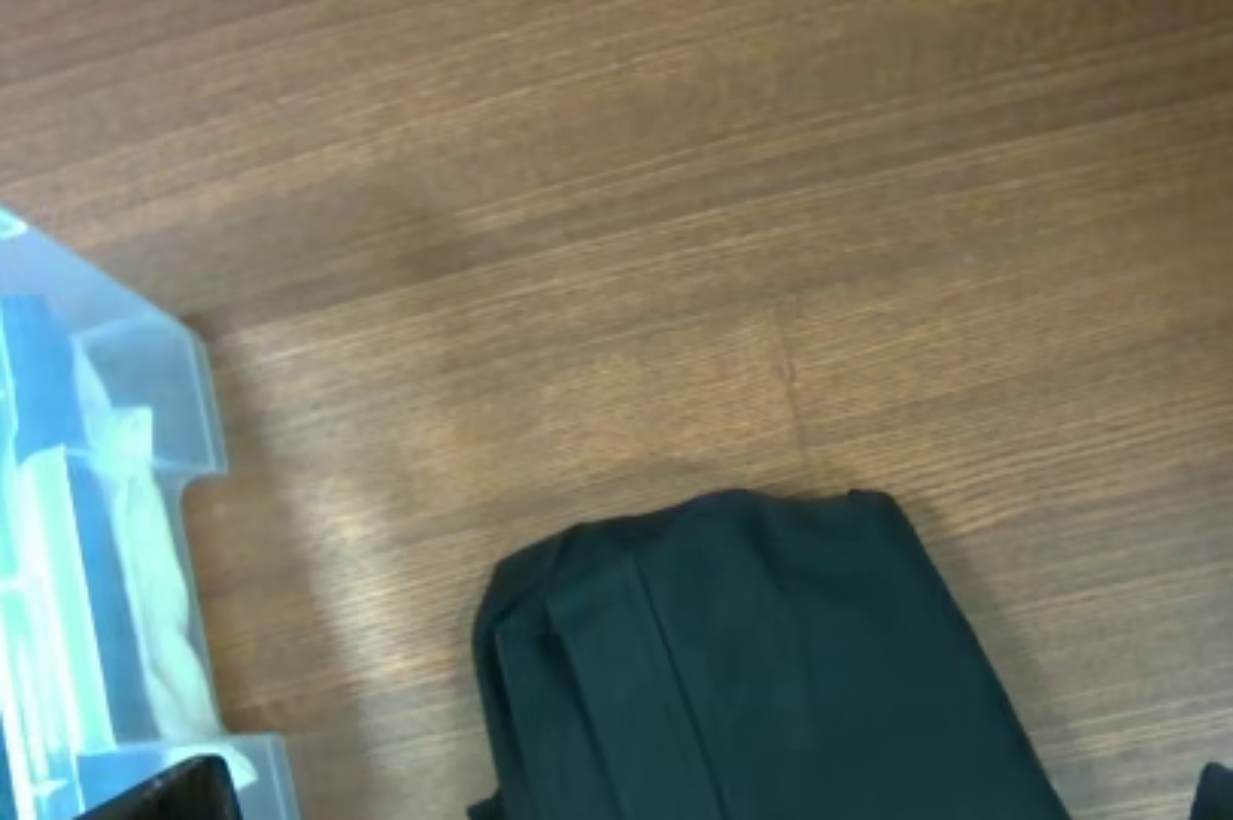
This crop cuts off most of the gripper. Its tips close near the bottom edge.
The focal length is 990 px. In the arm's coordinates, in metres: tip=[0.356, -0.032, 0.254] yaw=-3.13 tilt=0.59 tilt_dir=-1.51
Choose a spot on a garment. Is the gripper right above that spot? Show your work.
Garment: pixel (736, 681)
Where the gripper would land: (765, 668)
Offset right in the image ≈ -0.009 m
Offset up in the image ≈ -0.004 m
Image right, in the arm's axes = (cos(yaw), sin(yaw)) = (cos(-3.13), sin(-3.13)) = (-1.000, -0.012)
Image up, in the arm's axes = (-sin(yaw), cos(yaw)) = (0.012, -1.000)
Move = offset right × image right + offset up × image up = -0.009 × (-1.000, -0.012) + (-0.004) × (0.012, -1.000) = (0.009, 0.004) m
Goal = tip + move = (0.356, -0.032) + (0.009, 0.004) = (0.365, -0.028) m
Distance to move = √(0.009² + 0.004²) = 0.010 m
Lined up (within 0.02 m)? 0.010 < 0.02, so yes
